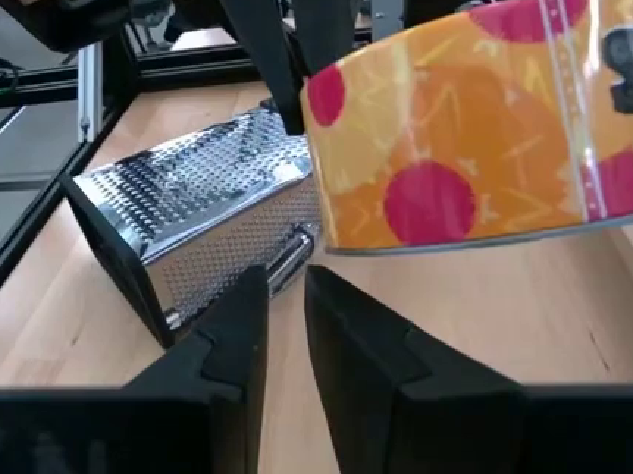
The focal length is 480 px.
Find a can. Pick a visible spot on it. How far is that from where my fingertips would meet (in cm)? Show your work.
Where the fingertips would meet: pixel (295, 291), depth ≈ 10.9 cm
Can: pixel (485, 121), depth ≈ 6.7 cm
Ahead = object depth − fingertip depth = 6.7 − 10.9 = -4.2 cm
Right of the fingertips ≈ 2.3 cm
Down from the fingertips ≈ -3.1 cm
Total distance = √(ahead² + right² + down²) = √((-4.2)² + 2.3² + (-3.1)²) = 5.7 cm
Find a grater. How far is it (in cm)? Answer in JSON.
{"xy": [206, 210], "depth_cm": 28.8}
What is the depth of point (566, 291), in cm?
27.1
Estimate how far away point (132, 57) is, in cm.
57.6
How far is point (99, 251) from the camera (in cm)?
34.8
